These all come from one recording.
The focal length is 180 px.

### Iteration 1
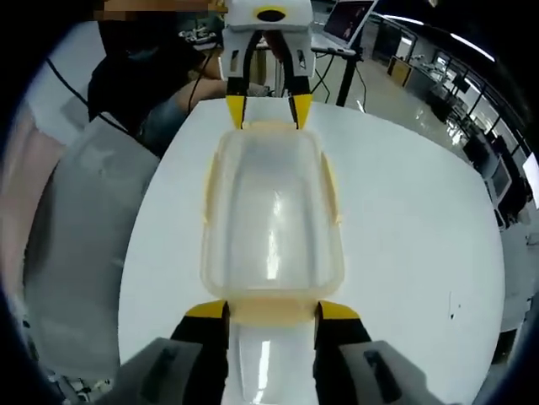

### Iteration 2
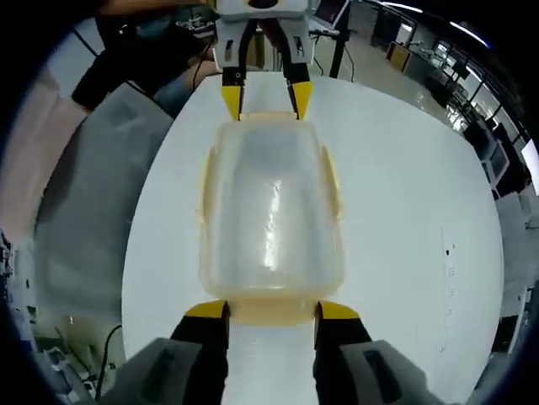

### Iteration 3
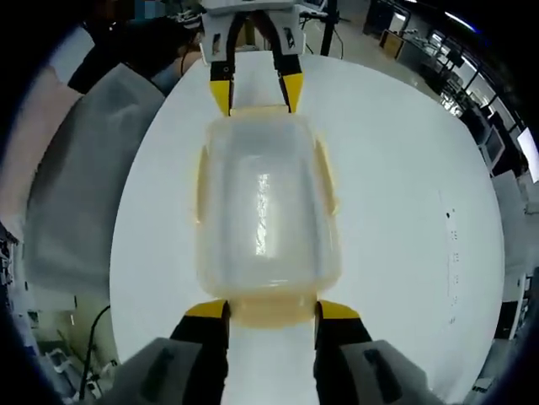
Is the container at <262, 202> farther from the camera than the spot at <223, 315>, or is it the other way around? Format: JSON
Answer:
{"answer": "container at <262, 202>"}
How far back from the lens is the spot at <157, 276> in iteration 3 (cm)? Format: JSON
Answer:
{"answer_cm": 18.4}
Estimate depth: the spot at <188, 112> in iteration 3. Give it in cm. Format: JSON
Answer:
{"answer_cm": 26.6}
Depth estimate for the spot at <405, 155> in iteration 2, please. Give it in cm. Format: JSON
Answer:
{"answer_cm": 28.7}
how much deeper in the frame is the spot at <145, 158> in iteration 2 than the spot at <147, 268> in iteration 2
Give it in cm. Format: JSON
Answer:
{"answer_cm": 8.7}
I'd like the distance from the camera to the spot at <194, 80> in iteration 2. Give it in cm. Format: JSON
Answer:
{"answer_cm": 50.4}
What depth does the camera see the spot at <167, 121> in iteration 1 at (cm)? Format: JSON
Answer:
{"answer_cm": 53.4}
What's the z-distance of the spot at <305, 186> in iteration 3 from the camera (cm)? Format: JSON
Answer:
{"answer_cm": 19.7}
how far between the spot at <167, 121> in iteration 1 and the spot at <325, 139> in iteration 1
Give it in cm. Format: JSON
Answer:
{"answer_cm": 59.8}
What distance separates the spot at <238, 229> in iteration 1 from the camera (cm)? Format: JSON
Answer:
{"answer_cm": 18.9}
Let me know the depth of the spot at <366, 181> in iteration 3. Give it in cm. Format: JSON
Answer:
{"answer_cm": 22.5}
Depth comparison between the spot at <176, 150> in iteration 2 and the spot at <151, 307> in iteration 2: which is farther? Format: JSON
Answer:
{"answer": "spot at <176, 150> in iteration 2"}
